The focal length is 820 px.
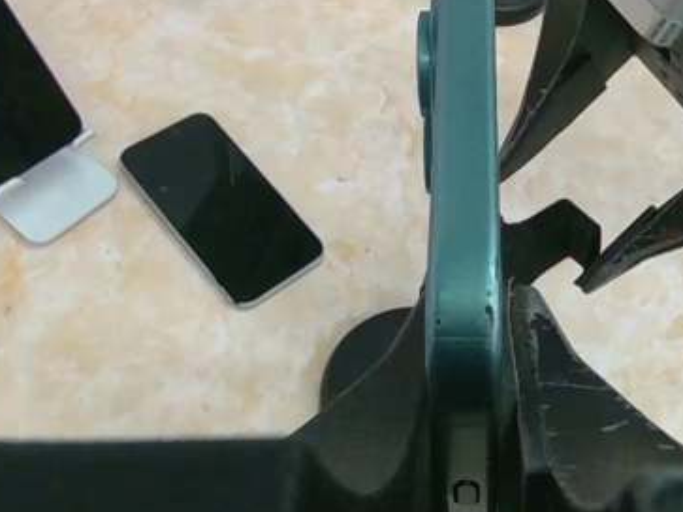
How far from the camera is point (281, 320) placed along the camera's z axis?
0.532 m

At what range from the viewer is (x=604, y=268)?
12.05 inches

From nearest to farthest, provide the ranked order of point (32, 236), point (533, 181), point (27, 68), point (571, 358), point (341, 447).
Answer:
1. point (341, 447)
2. point (571, 358)
3. point (27, 68)
4. point (32, 236)
5. point (533, 181)

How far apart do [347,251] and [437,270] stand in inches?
18.55

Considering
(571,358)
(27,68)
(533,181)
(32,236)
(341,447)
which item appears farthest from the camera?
(533,181)

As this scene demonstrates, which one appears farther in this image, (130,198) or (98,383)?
(130,198)

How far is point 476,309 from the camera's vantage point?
86mm

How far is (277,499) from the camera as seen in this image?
35 mm

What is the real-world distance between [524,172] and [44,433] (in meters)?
0.355

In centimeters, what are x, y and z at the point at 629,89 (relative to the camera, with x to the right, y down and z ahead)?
(24.1, -13.9, 64.8)

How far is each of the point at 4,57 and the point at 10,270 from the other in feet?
0.429

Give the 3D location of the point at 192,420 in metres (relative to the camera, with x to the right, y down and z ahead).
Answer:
(-0.083, 0.094, 0.498)

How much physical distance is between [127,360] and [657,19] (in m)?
0.402

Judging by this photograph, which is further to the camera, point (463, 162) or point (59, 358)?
point (59, 358)

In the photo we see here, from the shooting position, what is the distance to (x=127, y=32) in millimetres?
648

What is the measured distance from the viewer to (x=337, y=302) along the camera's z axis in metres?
0.540

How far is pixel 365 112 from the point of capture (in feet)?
2.037

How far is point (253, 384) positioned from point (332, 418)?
16.85 inches

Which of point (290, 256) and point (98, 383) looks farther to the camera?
point (290, 256)

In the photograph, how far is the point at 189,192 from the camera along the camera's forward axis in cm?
56.8

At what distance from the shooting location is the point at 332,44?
0.655 meters

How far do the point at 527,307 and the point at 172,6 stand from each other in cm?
59.7

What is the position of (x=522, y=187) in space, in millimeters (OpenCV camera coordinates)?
(134, -51, 592)
